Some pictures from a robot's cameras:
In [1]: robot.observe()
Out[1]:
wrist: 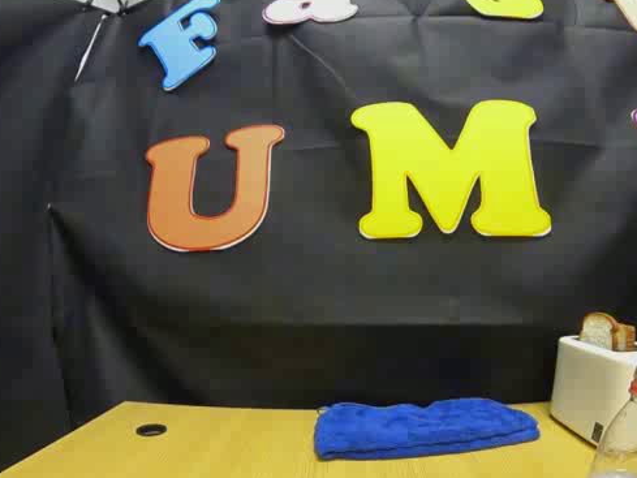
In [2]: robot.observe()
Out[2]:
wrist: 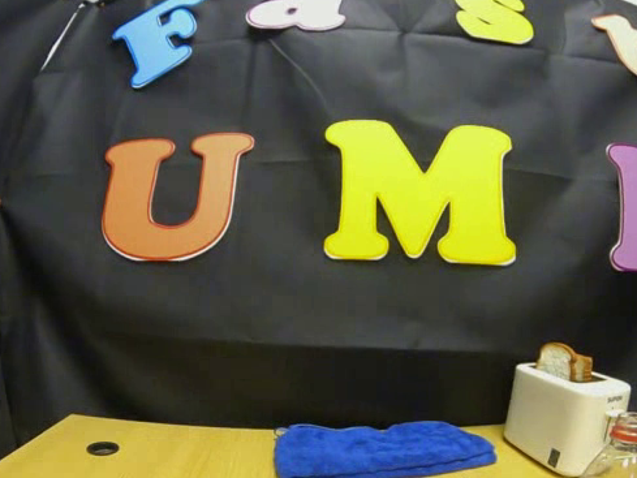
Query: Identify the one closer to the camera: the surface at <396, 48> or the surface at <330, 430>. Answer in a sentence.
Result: The closer one is the surface at <330, 430>.
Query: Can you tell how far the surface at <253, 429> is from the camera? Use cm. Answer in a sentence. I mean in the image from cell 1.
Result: I'd say 57.4 centimeters.
